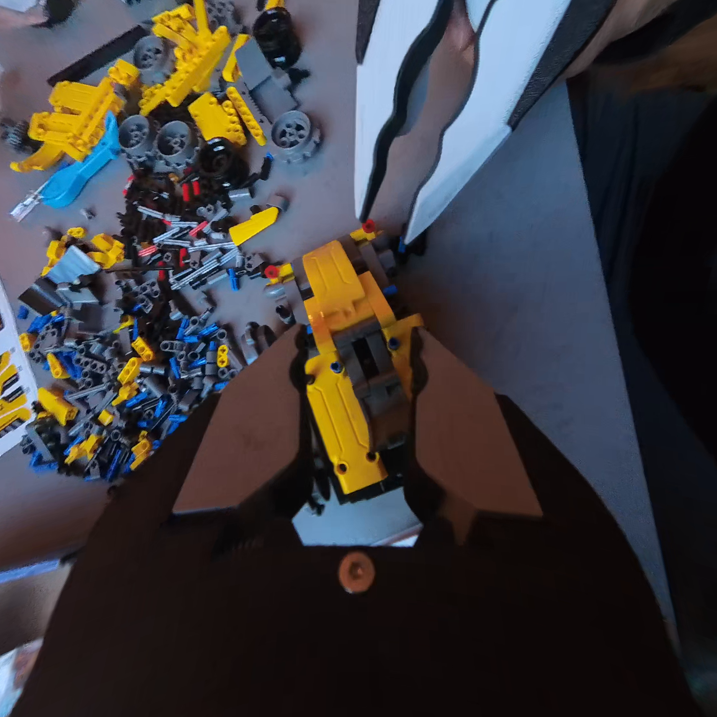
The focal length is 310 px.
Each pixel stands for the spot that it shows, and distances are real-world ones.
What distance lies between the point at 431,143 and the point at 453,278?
0.098 m

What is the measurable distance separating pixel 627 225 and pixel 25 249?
0.520m

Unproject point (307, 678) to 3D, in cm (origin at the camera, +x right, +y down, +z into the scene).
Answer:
(-0.7, 4.1, 4.0)

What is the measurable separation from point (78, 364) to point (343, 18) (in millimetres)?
334

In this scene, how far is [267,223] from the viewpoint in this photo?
0.720ft

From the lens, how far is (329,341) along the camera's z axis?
0.148m

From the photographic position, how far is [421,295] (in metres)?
0.197

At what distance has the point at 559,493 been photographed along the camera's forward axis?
0.066 m

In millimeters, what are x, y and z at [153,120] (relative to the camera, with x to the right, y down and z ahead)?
(-166, -193, 250)

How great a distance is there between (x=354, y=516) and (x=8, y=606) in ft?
0.854

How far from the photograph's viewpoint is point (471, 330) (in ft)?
0.615

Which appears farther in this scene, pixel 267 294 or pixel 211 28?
pixel 211 28

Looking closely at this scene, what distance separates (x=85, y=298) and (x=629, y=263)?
0.439m

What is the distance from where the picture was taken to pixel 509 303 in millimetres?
185

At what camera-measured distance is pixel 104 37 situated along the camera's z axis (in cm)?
28.7

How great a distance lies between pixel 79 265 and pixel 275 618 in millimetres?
308

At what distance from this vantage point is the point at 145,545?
0.057 meters

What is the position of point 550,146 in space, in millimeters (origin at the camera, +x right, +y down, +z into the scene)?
(121, -133, 192)

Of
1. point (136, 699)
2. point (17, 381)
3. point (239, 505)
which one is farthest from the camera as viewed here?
point (17, 381)

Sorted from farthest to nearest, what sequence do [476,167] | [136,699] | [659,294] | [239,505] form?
[659,294], [476,167], [239,505], [136,699]

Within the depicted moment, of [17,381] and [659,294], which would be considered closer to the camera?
[659,294]

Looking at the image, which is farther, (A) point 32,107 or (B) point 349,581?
(A) point 32,107

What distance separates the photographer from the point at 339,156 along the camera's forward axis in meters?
0.222
